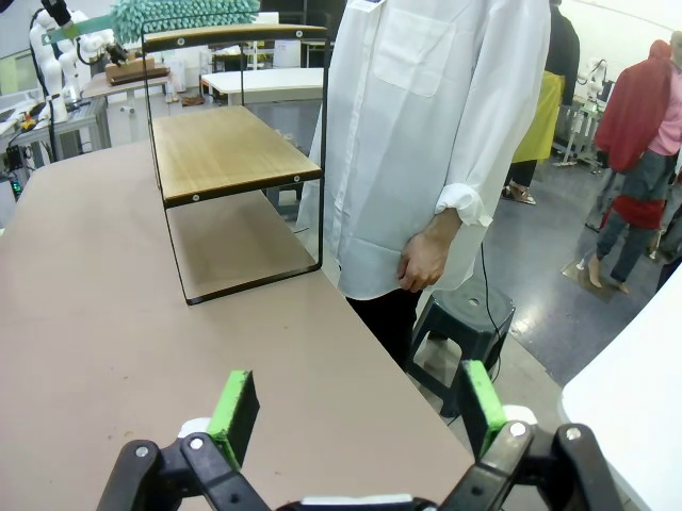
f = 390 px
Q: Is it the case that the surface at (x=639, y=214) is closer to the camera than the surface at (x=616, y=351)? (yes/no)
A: no
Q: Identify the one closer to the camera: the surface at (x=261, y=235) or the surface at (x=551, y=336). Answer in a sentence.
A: The surface at (x=261, y=235) is the nearer one.
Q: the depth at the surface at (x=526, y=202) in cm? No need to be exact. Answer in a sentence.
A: I'd say 293 cm.
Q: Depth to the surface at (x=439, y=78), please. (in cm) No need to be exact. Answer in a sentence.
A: The depth is 54 cm.
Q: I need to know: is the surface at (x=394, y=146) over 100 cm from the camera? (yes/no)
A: no
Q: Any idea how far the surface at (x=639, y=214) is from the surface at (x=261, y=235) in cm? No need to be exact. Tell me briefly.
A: Estimated: 216 cm.
